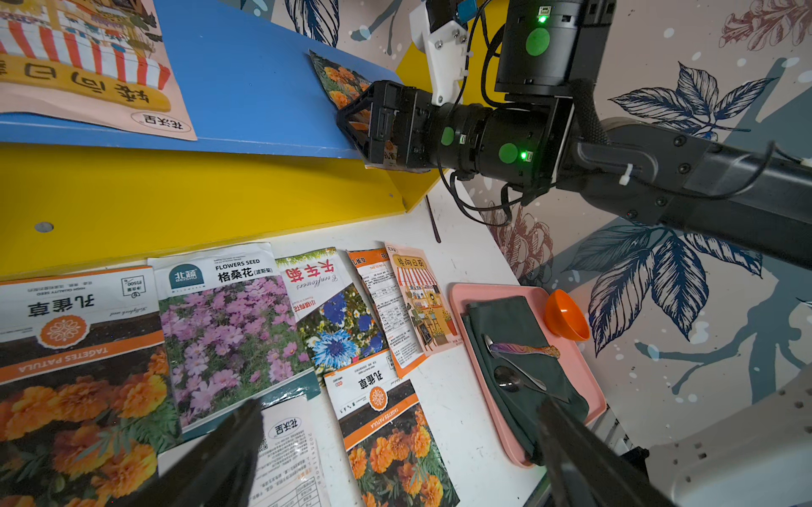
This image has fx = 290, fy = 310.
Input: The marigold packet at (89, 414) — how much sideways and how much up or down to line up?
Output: Go 21.6 centimeters to the left and 9.8 centimeters down.
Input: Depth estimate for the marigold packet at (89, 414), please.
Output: Depth: 19.7 centimeters.
